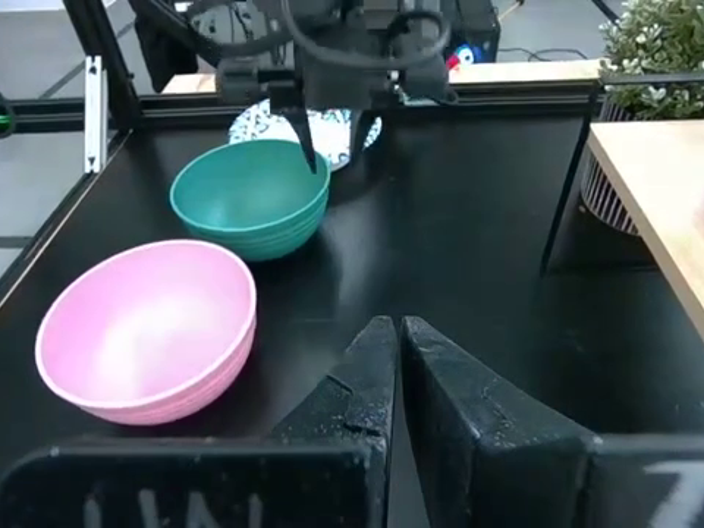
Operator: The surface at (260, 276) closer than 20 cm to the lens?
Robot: Nope
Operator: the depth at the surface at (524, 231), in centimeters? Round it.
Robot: Somewhere near 51 cm.
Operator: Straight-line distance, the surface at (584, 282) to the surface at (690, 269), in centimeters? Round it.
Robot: About 21 cm.
